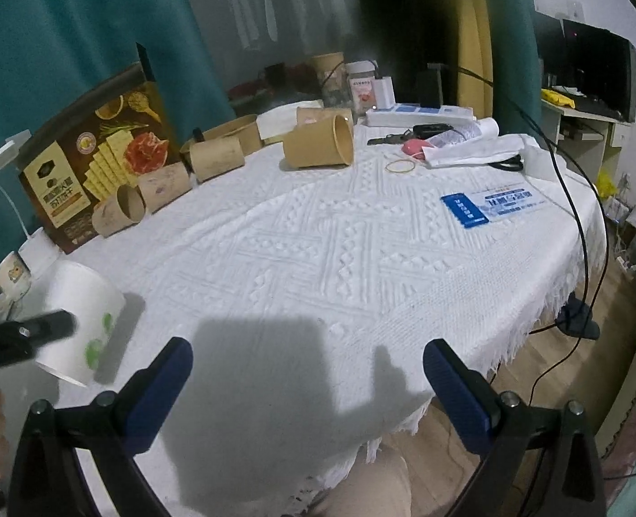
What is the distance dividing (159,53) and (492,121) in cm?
61.4

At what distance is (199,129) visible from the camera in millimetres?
506

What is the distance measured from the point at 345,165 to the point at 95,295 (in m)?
0.328

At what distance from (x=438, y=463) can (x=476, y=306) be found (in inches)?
29.27

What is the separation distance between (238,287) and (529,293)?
0.800 feet

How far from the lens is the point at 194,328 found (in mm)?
211

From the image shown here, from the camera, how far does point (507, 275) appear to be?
0.590ft

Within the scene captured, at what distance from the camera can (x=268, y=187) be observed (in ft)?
1.205

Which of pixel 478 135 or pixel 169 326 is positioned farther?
pixel 478 135

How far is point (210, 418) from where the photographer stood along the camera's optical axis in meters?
0.150

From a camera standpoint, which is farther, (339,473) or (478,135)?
(478,135)

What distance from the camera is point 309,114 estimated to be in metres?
0.384

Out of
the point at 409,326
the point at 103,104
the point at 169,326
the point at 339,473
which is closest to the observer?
the point at 339,473

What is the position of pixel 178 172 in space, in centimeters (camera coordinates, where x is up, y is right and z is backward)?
(14.5, -23.2, -40.6)

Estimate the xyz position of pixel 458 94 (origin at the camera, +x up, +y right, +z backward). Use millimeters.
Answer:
(500, 438, -658)

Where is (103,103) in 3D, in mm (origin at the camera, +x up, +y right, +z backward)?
(269, -366, -311)

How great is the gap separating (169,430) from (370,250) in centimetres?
21.4

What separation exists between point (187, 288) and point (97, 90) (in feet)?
1.334

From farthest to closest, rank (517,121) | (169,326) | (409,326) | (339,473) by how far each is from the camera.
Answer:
(517,121)
(169,326)
(409,326)
(339,473)

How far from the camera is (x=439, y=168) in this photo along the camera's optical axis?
30.6cm

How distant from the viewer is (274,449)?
0.431 ft

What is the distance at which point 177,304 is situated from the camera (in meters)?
0.237
